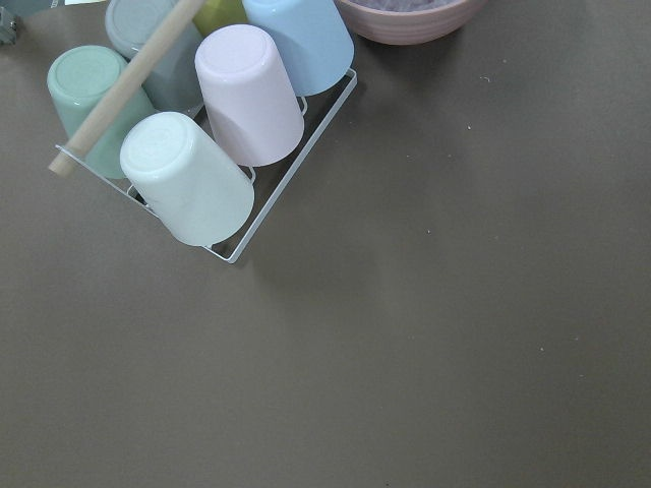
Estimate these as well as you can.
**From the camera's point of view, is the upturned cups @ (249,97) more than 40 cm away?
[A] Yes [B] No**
[B]

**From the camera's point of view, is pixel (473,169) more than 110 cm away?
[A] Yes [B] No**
[B]

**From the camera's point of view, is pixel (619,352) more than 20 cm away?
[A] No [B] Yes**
[B]

